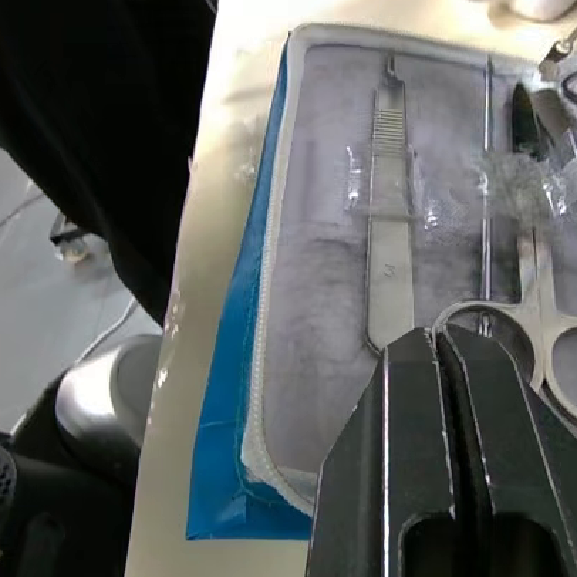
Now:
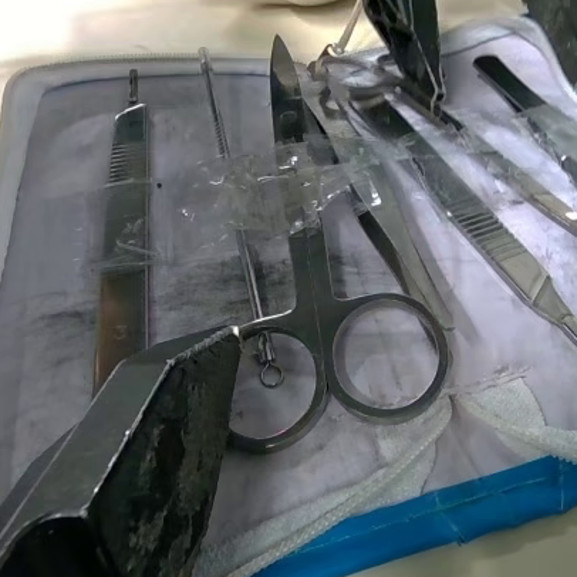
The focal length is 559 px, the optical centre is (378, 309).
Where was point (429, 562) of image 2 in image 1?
out of view
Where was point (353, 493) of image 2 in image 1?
out of view
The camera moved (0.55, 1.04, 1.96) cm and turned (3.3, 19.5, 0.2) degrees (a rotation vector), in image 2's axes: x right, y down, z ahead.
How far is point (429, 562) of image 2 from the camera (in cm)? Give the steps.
Match in image 1: out of view, so can't triangulate
Estimated depth ≈ 7.8 cm
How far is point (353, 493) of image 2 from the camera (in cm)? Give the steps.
Match in image 1: out of view, so can't triangulate
Estimated depth ≈ 8.4 cm
